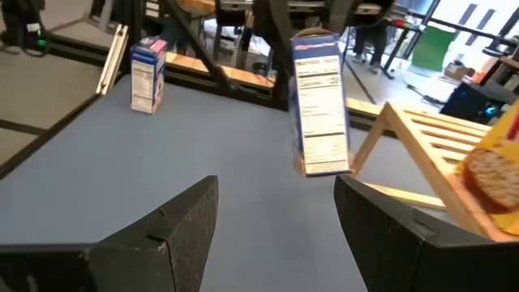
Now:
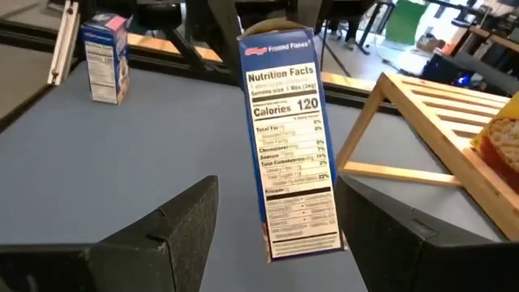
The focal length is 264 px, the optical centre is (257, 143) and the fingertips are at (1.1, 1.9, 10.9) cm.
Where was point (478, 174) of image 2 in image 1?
[455, 196]
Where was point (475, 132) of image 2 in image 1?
[464, 160]
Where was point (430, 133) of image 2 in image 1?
[421, 158]
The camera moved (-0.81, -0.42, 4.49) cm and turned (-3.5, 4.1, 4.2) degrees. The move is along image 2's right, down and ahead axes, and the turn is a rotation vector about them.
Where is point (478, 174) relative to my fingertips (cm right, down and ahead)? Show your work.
Same point in image 1: (455, 196)
Lens distortion: small
With the camera's turn undone = (455, 196) rotated by (3.5, -4.1, -4.2) degrees = (428, 164)
Parallax in x = 428 - 478 = -50 px
Pixels from centre = 428 - 257 = 171 px
Depth = (focal length · move right - pixels from centre · move ahead) / parallax = (264 · (-0.81) - 171 · 4.49) / (-50) = (-213.84 - 767.79) / (-50) = -981.63 / (-50) = 19.6 cm
Right of the camera ≈ 16.6 cm
Down from the camera ≈ 2.3 cm
Offset = (right, down, depth) - fingertips = (16.6, 2.3, 19.6) - (1.1, 1.9, 10.9) = (15.5, 0.4, 8.7) cm
Is that point where the fingertips would close? no
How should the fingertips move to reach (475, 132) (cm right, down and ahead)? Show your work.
Same point in image 1: (464, 160)
Lens distortion: small
With the camera's turn undone = (464, 160) rotated by (3.5, -4.1, -4.2) degrees = (435, 130)
Parallax in x = 435 - 475 = -40 px
Pixels from centre = 435 - 257 = 178 px
Depth = (focal length · move right - pixels from centre · move ahead) / parallax = (264 · (-0.81) - 178 · 4.49) / (-40) = (-213.84 - 799.22) / (-40) = -1013.06 / (-40) = 25.3 cm
Right of the camera ≈ 21.2 cm
Down from the camera ≈ -1.1 cm
Offset = (right, down, depth) - fingertips = (21.2, -1.1, 25.3) - (1.1, 1.9, 10.9) = (20.1, -3.0, 14.4) cm
Is that point where the fingertips would close? no
